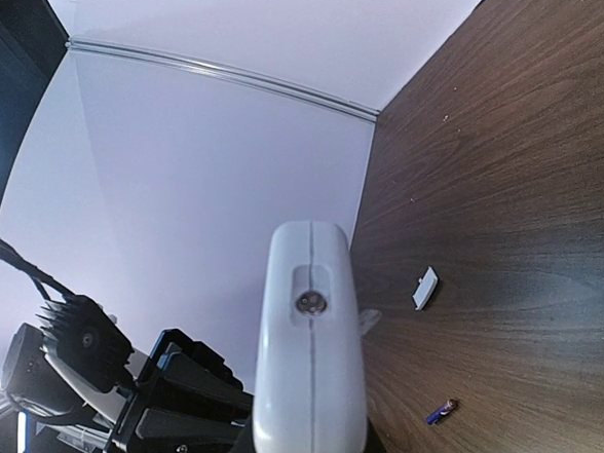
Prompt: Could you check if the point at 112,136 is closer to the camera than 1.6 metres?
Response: Yes.

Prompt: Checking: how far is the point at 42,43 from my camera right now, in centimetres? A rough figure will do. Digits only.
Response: 193

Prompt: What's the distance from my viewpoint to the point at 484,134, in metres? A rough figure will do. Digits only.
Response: 0.37

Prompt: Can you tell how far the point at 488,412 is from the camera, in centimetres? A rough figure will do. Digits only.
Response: 25

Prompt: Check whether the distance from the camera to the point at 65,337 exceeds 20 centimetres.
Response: No.

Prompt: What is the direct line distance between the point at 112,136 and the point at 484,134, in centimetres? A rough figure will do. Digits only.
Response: 84

